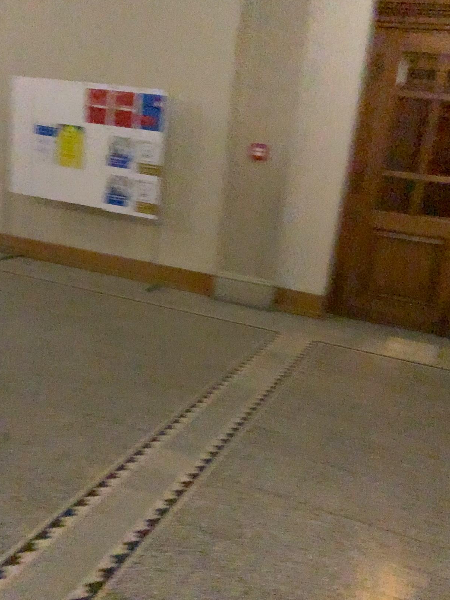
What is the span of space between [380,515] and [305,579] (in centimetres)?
61

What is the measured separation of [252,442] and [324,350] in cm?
180

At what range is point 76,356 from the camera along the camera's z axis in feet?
13.0

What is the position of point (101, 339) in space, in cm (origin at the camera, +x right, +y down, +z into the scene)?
(-91, 29, 437)

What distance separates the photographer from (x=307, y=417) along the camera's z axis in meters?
3.47

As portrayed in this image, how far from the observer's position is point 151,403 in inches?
134

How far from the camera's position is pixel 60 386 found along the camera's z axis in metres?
3.46

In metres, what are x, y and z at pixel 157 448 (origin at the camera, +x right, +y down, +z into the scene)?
(-0.34, 0.74, 2.92)

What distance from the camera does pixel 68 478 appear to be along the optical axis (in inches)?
100

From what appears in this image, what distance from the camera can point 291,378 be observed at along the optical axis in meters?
4.05

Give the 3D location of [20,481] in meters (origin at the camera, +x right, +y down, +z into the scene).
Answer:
(-0.86, 0.77, 2.48)

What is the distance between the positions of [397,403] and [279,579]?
2.04 metres

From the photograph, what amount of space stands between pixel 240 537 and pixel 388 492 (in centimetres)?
85

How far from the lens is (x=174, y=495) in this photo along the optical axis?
2.54 meters

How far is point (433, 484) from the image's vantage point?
9.52ft

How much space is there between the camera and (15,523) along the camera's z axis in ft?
7.27
